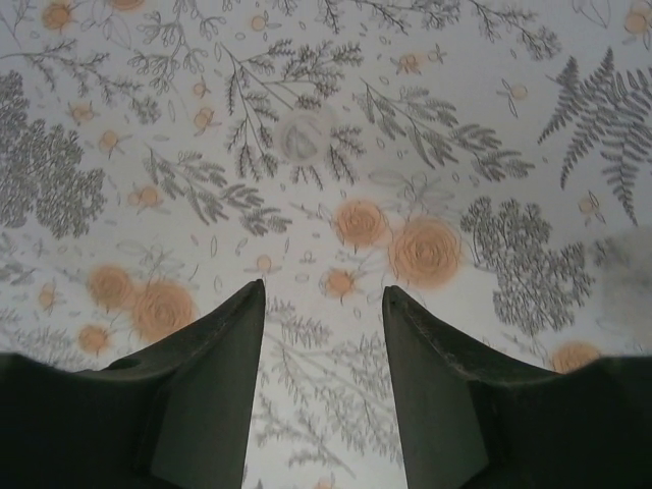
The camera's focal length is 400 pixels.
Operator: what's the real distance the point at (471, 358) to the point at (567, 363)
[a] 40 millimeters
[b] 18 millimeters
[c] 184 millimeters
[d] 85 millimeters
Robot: c
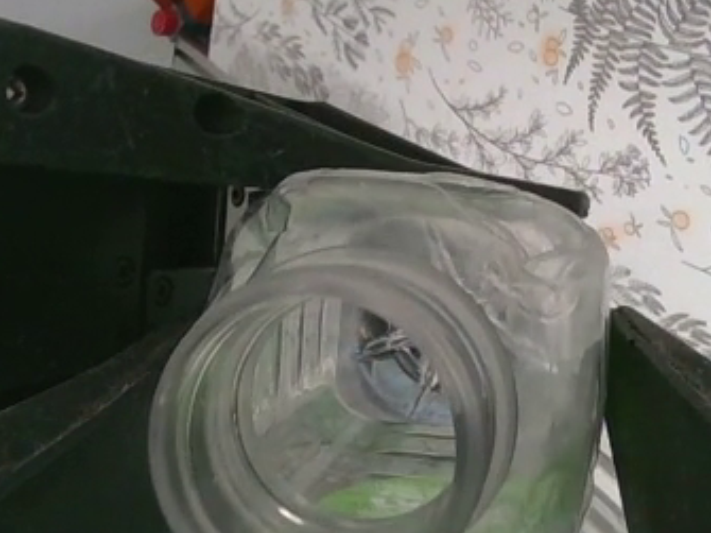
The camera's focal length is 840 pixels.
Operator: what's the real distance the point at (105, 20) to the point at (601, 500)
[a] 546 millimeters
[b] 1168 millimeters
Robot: a
